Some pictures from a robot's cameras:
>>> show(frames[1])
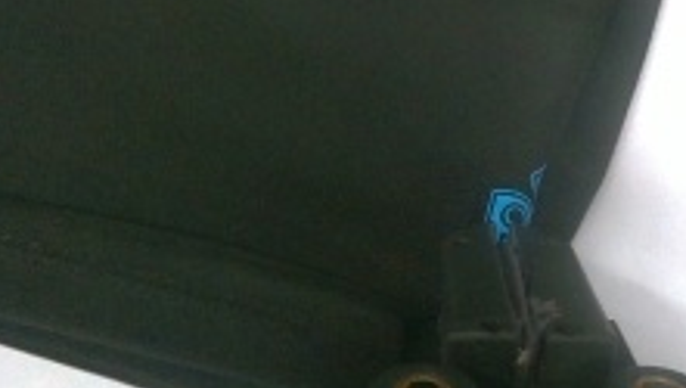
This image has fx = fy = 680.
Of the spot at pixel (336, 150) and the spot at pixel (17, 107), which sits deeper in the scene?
the spot at pixel (17, 107)
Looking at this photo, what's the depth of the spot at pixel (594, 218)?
132 millimeters
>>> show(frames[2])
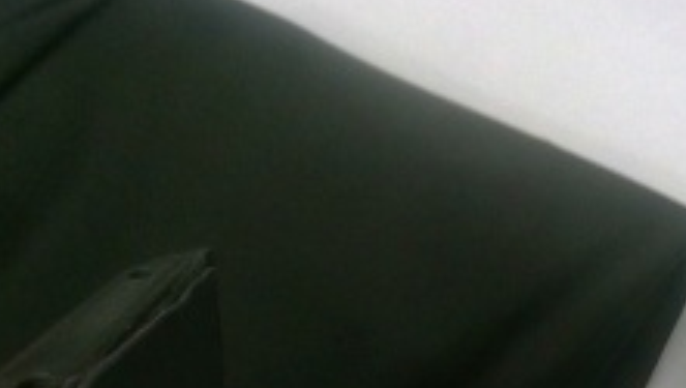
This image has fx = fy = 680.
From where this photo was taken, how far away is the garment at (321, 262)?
151 millimeters
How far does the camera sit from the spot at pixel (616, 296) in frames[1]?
129 millimeters
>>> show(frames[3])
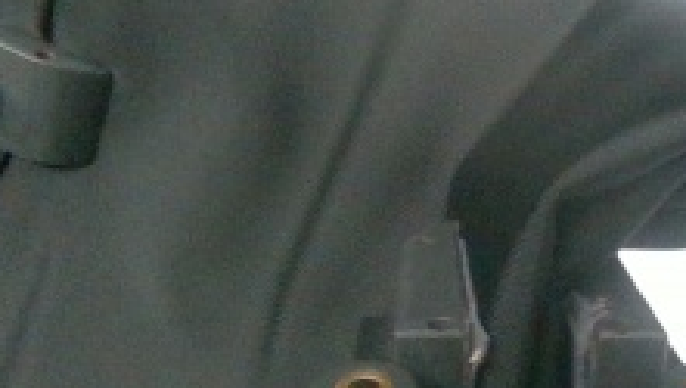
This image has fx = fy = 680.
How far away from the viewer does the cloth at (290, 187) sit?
124 millimeters
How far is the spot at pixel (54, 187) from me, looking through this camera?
138 millimeters
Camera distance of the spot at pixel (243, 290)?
120 millimeters
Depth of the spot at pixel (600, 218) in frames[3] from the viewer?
88 millimeters
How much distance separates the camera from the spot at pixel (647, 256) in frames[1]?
131 millimeters
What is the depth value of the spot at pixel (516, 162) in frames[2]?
152 millimeters
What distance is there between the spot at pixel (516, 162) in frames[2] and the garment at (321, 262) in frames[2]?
50 millimeters
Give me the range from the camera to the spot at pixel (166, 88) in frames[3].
133 millimeters
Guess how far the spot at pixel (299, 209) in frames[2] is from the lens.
160 millimeters
